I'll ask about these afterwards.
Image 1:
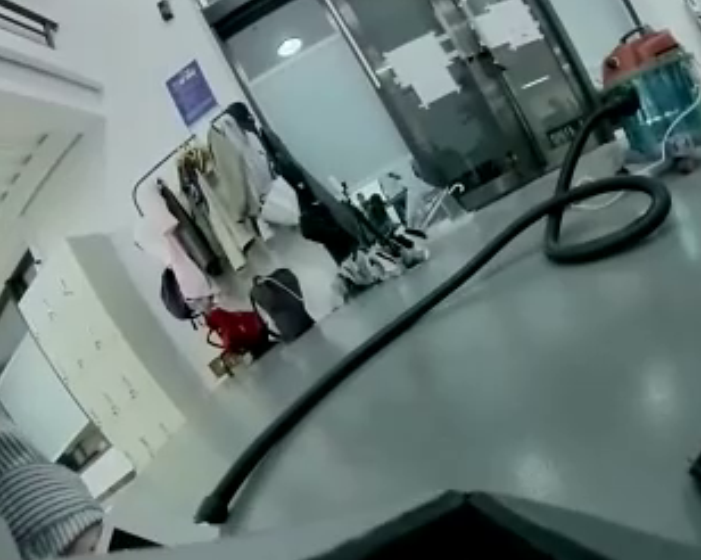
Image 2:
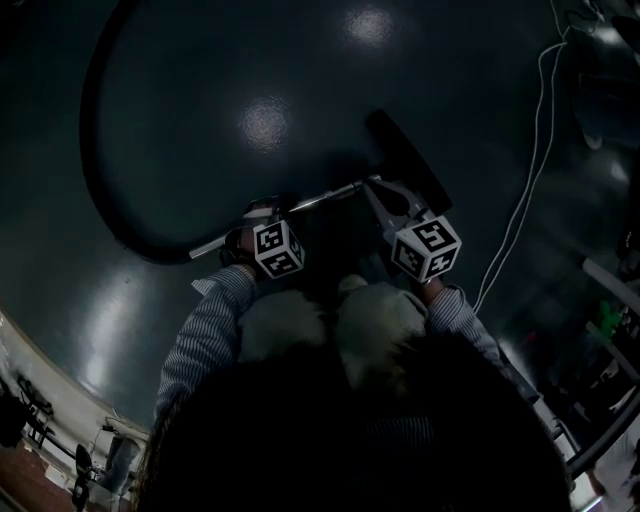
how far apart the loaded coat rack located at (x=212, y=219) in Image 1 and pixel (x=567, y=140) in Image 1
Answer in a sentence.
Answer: The distance of the loaded coat rack located at (x=212, y=219) in Image 1 from pixel (x=567, y=140) in Image 1 is about 271 centimeters.
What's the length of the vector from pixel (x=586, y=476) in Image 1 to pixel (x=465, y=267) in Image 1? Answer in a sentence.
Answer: The Euclidean distance from pixel (x=586, y=476) in Image 1 to pixel (x=465, y=267) in Image 1 measures 69 centimeters.
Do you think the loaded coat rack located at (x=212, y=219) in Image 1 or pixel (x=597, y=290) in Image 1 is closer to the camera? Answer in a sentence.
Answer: Between the loaded coat rack located at (x=212, y=219) in Image 1 and pixel (x=597, y=290) in Image 1, the lens is nearest to pixel (x=597, y=290) in Image 1.
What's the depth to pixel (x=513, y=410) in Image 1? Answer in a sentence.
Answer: The distance between the lens and pixel (x=513, y=410) in Image 1 is 33 centimeters.
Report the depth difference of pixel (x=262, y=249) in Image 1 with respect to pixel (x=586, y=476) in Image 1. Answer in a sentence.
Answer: The depth of pixel (x=262, y=249) in Image 1 minus the depth of pixel (x=586, y=476) in Image 1 comes out to 199 centimeters.
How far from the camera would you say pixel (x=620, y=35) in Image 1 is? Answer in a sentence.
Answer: The depth of pixel (x=620, y=35) in Image 1 is 215 centimeters.
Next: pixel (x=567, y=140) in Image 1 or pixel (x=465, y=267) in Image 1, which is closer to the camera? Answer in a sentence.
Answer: Between pixel (x=465, y=267) in Image 1 and pixel (x=567, y=140) in Image 1, the nearer to the camera turns out to be pixel (x=465, y=267) in Image 1.
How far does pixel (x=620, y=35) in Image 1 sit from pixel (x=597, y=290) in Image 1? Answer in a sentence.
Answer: The distance from pixel (x=597, y=290) in Image 1 to pixel (x=620, y=35) in Image 1 is 347 centimeters.
